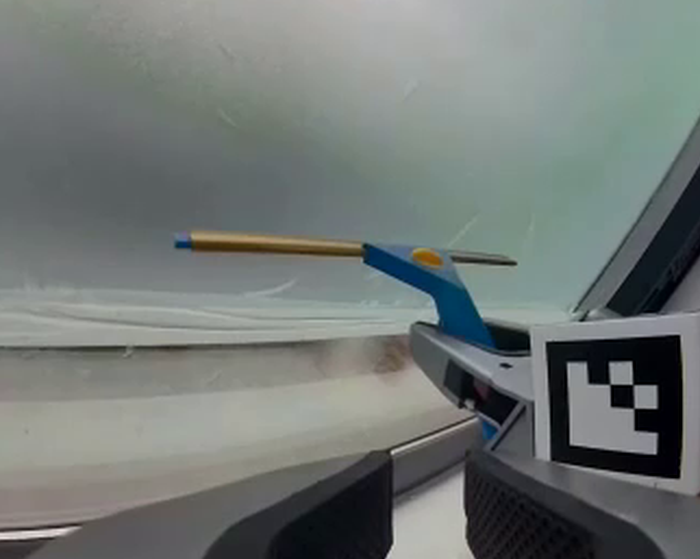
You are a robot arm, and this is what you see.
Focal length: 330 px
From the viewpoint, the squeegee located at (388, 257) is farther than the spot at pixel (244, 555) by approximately 193 mm.
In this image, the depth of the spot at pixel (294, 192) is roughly 219 mm.
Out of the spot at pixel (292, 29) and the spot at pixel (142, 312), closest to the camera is the spot at pixel (292, 29).
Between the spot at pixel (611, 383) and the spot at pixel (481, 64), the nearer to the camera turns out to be the spot at pixel (611, 383).
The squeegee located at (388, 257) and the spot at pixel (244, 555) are 209 mm apart.
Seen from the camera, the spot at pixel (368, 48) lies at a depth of 180 mm.
